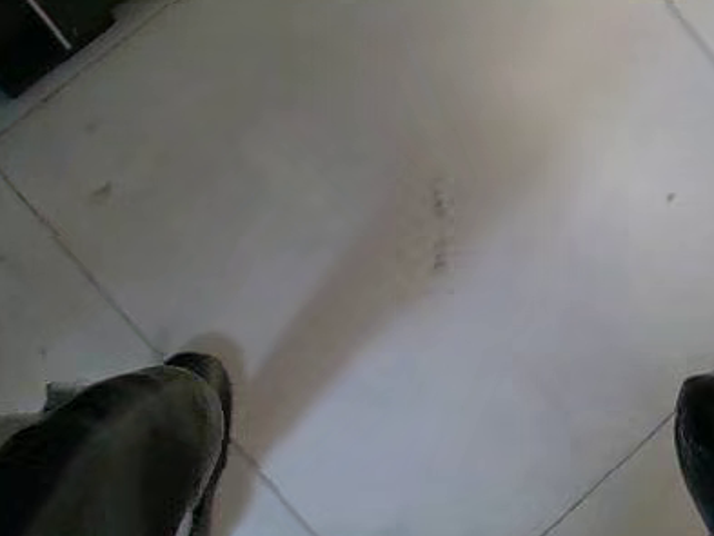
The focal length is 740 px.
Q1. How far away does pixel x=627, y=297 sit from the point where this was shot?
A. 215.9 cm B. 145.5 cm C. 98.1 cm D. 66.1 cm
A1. D

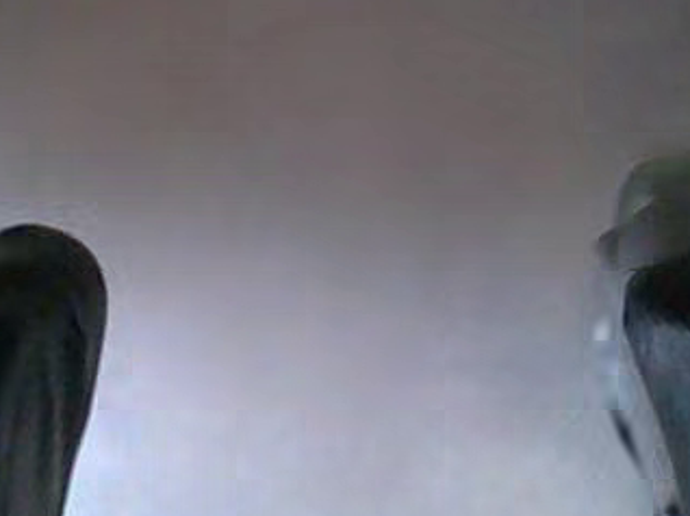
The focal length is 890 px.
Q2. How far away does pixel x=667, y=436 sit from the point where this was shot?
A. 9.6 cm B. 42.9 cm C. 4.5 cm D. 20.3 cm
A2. A

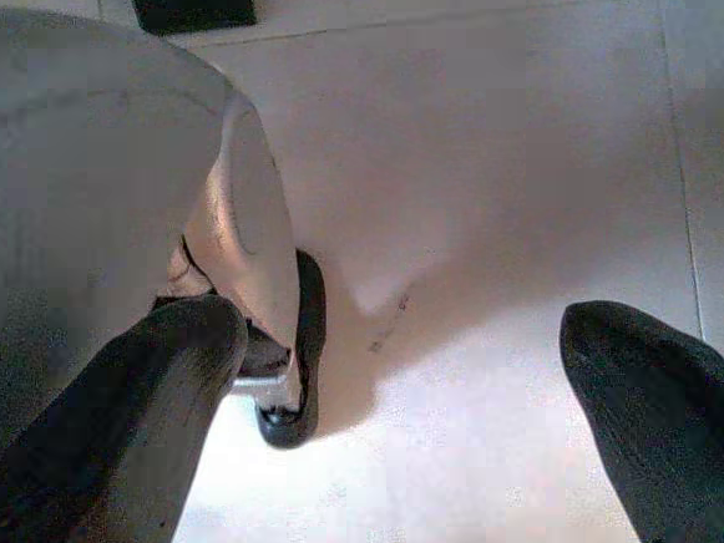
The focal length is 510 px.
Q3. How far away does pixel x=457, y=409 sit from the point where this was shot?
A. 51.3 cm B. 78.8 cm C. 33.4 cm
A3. A

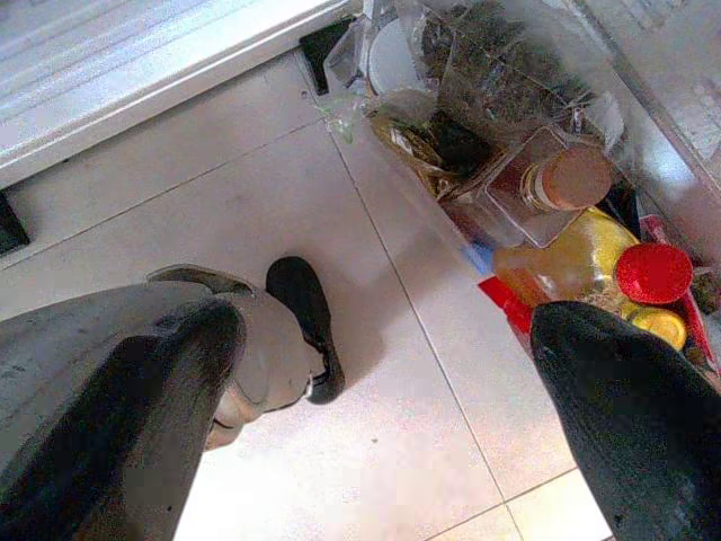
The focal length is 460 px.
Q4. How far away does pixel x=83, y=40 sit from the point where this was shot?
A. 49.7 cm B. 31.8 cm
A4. A

